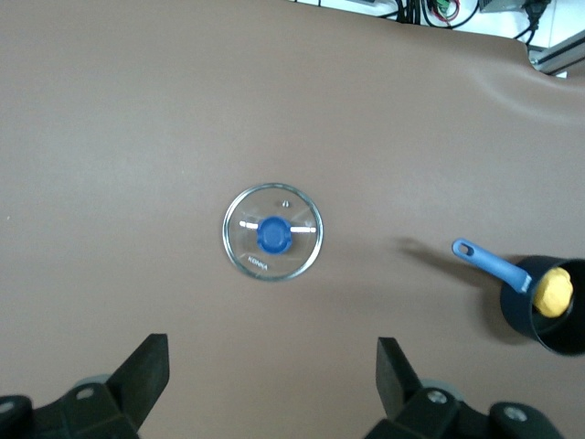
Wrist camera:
**Please estimate how far the lid at column 271, row 231 lies from pixel column 257, row 350. No need to be exact.**
0.22 m.

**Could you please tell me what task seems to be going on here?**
The robot seems to be getting ready to handle cookware, perhaps to put the glass lid on the pot.

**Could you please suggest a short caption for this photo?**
A robot's view of a glass lid and a blue pot on a beige-brown surface.

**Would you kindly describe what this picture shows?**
A glass lid with a blue knob lies on a plain beige-brown surface, with a dark blue pot holding a yellow object at the right, black gripper parts along the bottom, and some cables at the top.

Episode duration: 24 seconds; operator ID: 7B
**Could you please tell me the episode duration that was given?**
The episode duration given is 24 seconds.

**Work out how far the lid at column 271, row 231 is from the camera's viewpoint. No need to be exact.**
0.57 m.

